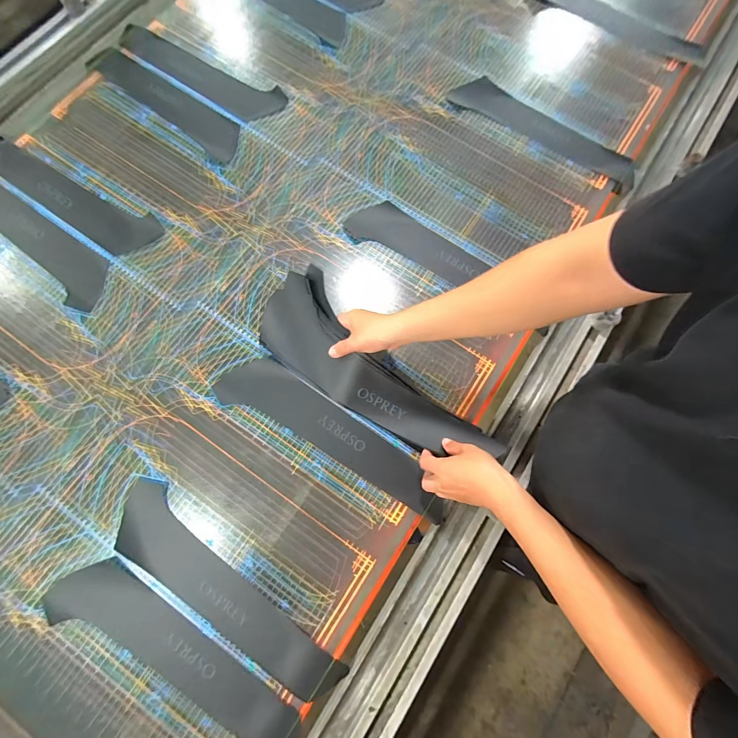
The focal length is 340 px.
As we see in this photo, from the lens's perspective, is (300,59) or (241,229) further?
(300,59)

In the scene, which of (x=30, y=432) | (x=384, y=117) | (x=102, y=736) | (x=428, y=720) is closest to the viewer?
(x=102, y=736)

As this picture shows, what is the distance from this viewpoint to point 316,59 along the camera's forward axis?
765mm

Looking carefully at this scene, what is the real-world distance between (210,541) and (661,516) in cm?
58.5

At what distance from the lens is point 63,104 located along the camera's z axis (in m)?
0.726

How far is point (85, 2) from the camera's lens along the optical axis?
751 mm

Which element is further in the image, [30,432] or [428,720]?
[428,720]

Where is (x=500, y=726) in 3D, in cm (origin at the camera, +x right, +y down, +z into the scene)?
(42.8, 116.7, 109.5)

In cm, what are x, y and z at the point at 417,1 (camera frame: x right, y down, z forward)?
(11.9, -90.1, 82.3)

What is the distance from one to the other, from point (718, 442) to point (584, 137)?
822 millimetres

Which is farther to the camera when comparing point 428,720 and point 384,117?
point 428,720

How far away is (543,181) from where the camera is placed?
71.6cm

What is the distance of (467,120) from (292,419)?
74.1cm

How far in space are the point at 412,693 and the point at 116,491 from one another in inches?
21.67

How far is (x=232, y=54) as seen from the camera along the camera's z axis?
76.8 centimetres

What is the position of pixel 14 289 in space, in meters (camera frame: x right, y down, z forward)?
(-0.672, -0.151, 0.637)

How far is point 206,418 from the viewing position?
58.5cm

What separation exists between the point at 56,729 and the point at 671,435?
85.9 centimetres

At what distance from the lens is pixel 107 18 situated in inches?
31.40

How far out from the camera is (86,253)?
651mm

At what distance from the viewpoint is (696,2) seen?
3.055ft

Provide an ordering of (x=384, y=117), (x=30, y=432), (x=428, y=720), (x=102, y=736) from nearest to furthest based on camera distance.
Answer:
(x=102, y=736) < (x=30, y=432) < (x=384, y=117) < (x=428, y=720)

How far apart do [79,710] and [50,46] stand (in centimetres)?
132.8
